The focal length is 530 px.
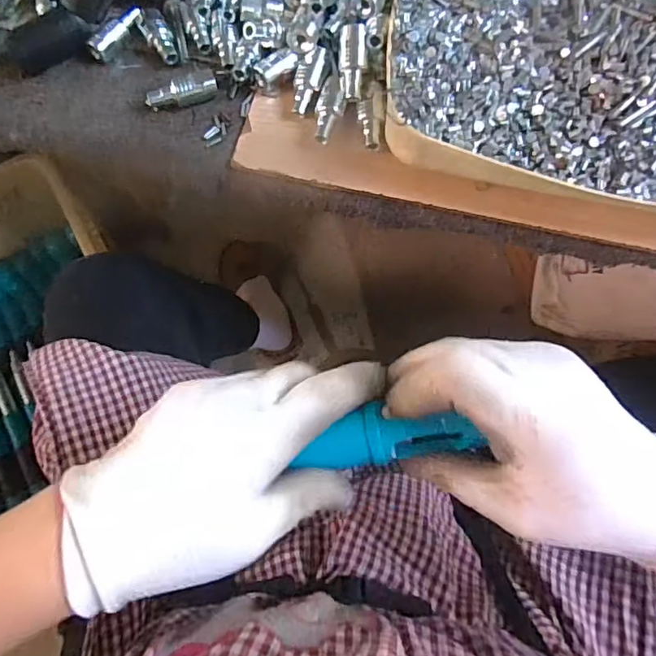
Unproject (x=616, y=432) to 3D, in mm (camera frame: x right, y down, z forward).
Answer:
(126, 43, 254)

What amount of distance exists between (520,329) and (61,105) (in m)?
0.835

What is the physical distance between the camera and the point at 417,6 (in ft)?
1.133

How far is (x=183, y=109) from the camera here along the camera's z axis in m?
0.385

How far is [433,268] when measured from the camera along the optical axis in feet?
3.304

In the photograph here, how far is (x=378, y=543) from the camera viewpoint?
38.4 cm

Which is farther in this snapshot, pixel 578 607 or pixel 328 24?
pixel 578 607

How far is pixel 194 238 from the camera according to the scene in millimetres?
993

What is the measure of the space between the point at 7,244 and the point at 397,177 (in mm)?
729

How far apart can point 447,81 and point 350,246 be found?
654 millimetres

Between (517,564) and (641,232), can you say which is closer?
(641,232)

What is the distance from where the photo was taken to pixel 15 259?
0.846 m

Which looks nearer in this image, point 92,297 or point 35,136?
point 35,136

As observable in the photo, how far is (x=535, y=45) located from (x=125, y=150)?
298 millimetres

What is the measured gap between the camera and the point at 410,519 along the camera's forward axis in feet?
1.360

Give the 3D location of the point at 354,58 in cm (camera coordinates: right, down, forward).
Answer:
(1.8, -19.2, 35.2)

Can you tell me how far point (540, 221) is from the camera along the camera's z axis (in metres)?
0.362

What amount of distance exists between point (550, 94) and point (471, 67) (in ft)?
0.174

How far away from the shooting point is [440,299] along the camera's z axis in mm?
1019

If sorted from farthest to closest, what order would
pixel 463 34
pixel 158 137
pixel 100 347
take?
1. pixel 100 347
2. pixel 158 137
3. pixel 463 34

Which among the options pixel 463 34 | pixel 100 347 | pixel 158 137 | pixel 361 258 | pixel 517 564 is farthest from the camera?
pixel 361 258

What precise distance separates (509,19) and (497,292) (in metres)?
0.697

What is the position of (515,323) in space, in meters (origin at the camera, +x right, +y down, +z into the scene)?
(0.334, -0.017, 0.989)
